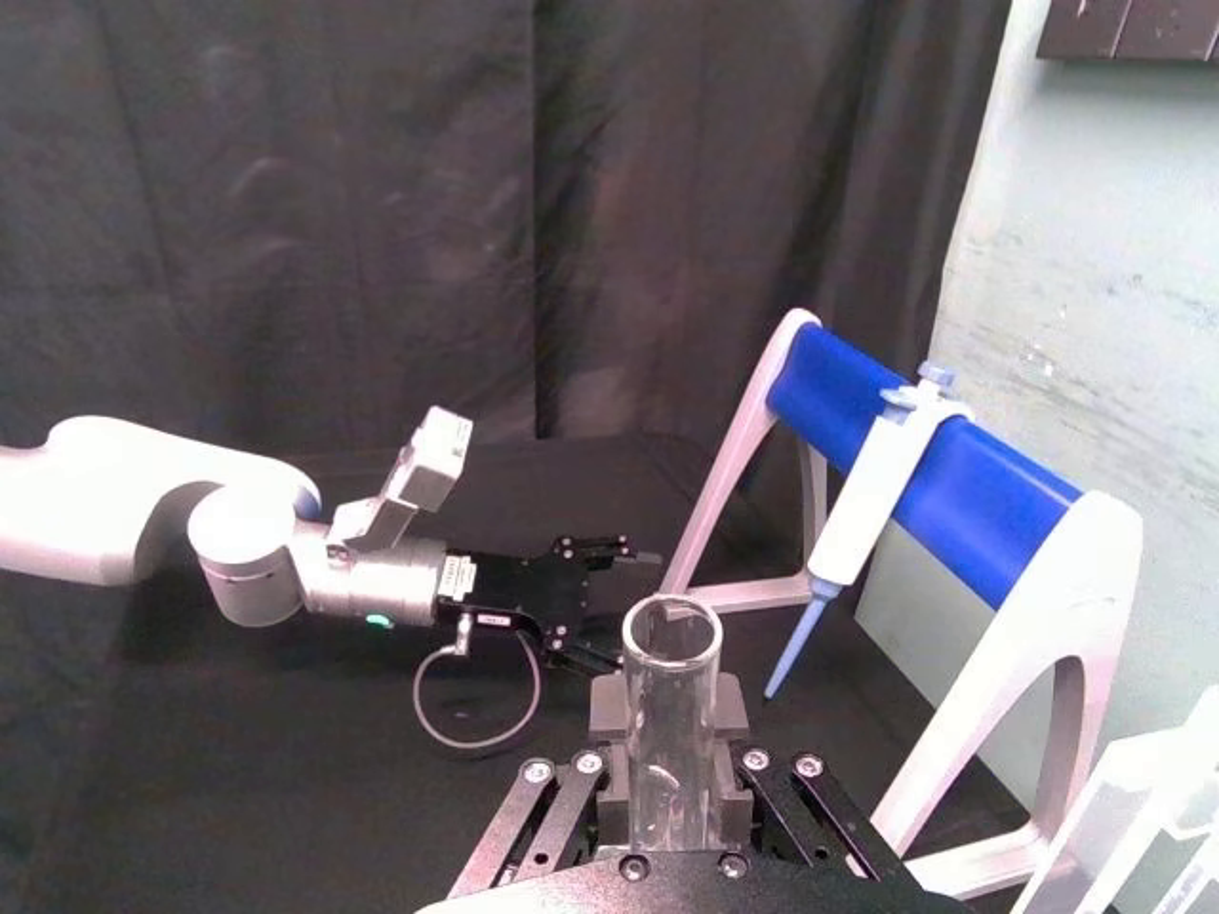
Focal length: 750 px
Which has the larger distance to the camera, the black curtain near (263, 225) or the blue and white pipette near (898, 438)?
The black curtain is the more distant one.
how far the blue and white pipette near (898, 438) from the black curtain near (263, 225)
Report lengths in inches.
Approximately 24.9 in.
